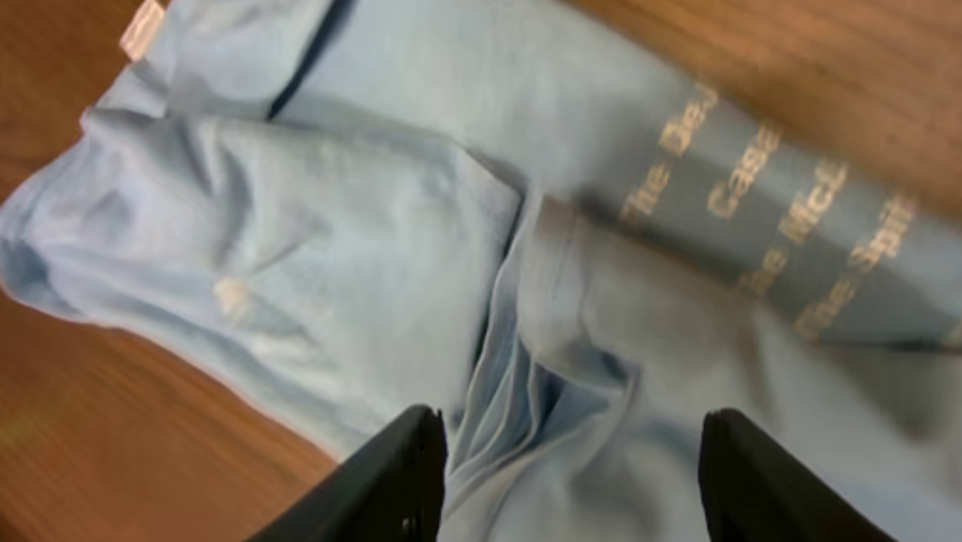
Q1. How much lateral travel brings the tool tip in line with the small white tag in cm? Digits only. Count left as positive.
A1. 17.4

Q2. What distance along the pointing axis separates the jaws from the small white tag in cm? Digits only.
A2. 18.6

